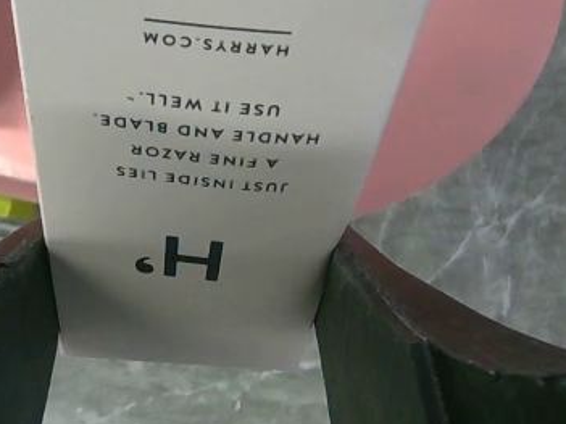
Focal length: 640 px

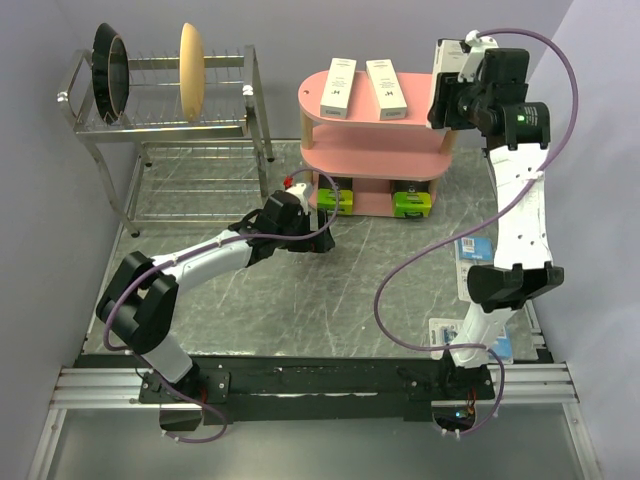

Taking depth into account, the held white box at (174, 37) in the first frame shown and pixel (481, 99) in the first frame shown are 12.4 centimetres apart.
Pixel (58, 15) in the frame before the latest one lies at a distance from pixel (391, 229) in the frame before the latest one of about 48.3 centimetres.
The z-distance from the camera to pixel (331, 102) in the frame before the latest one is 9.4 centimetres.
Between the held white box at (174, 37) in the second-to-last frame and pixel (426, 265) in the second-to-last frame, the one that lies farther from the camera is pixel (426, 265) in the second-to-last frame.
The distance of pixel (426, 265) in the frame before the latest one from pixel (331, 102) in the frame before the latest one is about 46.9 centimetres.
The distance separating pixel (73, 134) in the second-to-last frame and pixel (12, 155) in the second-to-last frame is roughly 8.8 centimetres.
